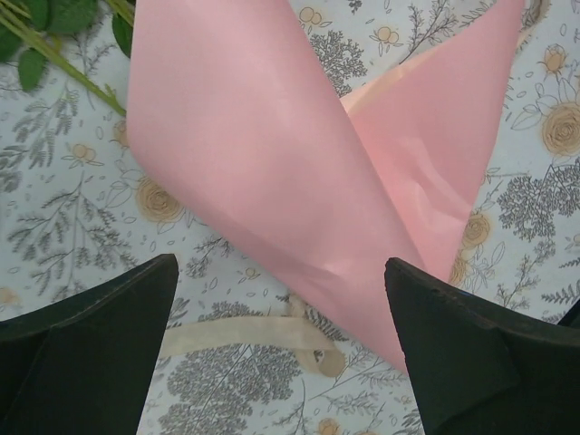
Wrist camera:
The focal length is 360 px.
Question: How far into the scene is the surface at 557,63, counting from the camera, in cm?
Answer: Approx. 27.2 cm

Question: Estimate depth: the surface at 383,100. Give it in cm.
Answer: Approx. 27.0 cm

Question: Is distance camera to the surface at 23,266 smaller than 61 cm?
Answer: Yes

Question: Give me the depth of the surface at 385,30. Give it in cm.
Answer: Approx. 26.6 cm

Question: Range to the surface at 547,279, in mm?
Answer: Approx. 298 mm

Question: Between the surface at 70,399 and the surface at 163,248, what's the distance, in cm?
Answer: Approx. 21.9 cm

